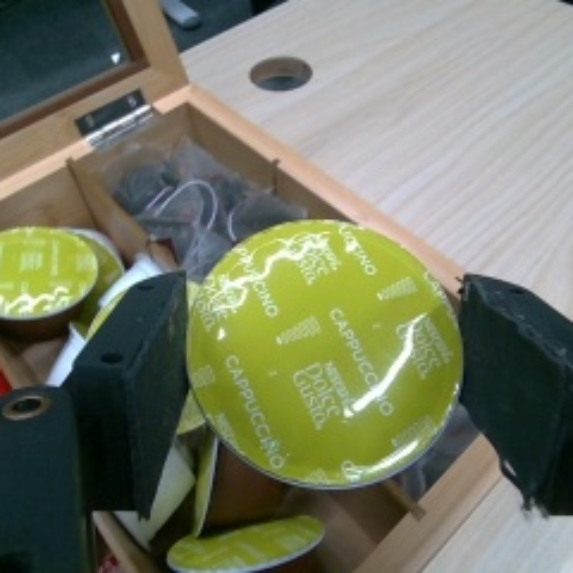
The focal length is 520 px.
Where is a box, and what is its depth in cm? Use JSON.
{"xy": [13, 177], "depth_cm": 24.3}
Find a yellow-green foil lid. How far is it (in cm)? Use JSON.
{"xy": [325, 340], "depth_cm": 8.5}
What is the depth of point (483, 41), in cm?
42.7
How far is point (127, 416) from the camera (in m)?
0.068
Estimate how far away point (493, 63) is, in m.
0.408
